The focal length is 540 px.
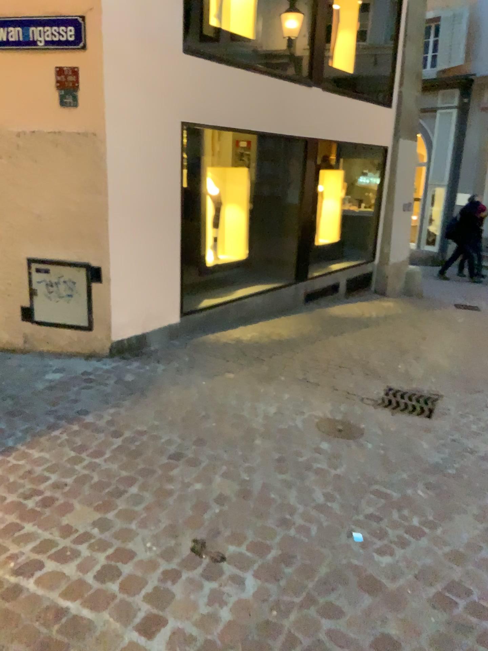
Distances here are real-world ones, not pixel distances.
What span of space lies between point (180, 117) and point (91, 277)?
1487 millimetres

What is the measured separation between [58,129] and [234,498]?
9.76 ft

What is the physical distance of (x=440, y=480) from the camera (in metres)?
2.75

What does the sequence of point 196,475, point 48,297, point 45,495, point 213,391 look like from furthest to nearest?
point 48,297 → point 213,391 → point 196,475 → point 45,495

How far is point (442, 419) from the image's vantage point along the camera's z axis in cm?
355

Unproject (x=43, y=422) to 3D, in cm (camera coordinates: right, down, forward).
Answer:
(-116, 60, 316)

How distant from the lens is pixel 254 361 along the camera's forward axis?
4488 mm

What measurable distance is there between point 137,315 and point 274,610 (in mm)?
3049

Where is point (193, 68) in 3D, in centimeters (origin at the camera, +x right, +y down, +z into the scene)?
(-41, -205, 447)

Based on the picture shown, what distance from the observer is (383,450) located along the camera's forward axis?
3076 millimetres

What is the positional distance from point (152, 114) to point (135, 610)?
3495 mm

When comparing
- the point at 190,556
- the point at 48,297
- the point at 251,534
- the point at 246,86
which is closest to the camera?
the point at 190,556

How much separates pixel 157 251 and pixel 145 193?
488 millimetres

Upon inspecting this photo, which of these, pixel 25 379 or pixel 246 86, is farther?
pixel 246 86

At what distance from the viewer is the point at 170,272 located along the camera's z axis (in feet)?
15.3

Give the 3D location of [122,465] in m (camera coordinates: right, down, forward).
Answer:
(-0.60, 0.73, 2.72)

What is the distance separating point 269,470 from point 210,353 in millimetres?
1916

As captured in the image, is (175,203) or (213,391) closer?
(213,391)

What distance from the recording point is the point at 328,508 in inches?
96.7

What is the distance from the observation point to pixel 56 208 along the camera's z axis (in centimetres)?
415

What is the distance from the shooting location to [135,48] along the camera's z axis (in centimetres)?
394

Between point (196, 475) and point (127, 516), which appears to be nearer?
point (127, 516)

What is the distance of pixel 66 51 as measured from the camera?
150 inches
